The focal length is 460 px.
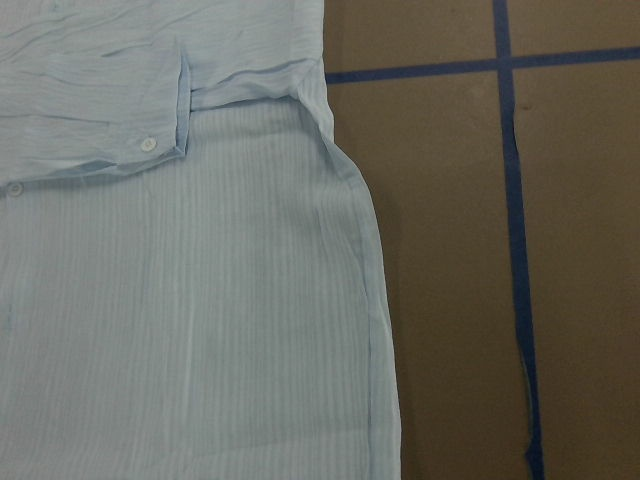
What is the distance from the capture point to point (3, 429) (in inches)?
12.41

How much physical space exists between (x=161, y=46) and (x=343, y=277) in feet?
0.858

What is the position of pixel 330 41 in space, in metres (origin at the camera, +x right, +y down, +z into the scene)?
(0.007, -0.156, 0.365)

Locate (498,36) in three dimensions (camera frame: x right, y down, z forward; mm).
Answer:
(129, -147, 336)

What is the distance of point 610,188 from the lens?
0.940 ft

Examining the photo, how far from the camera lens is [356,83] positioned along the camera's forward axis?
348 millimetres

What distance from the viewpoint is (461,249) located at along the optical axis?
29.3cm

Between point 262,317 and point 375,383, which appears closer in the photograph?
point 375,383

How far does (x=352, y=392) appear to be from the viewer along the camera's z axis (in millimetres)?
278

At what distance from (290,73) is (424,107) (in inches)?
4.03

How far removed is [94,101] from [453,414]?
0.365 metres

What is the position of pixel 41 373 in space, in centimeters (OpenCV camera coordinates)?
(-19.6, 9.5, 32.3)

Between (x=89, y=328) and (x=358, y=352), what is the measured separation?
19.1 centimetres

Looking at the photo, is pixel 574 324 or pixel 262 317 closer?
pixel 574 324

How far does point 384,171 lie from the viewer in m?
0.321

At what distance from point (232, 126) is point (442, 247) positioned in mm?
182

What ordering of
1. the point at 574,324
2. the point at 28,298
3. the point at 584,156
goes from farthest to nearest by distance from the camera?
the point at 28,298
the point at 584,156
the point at 574,324

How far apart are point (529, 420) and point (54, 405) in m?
0.303

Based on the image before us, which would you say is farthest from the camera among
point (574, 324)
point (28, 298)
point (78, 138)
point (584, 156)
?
point (78, 138)

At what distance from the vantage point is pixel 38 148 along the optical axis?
0.380 meters

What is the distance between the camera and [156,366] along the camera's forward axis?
30.9 cm

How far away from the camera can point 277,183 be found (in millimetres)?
332

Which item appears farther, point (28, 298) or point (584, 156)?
point (28, 298)
